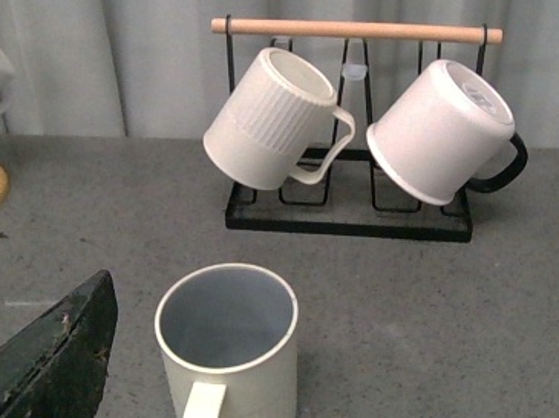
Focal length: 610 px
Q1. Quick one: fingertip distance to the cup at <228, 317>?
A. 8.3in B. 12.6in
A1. B

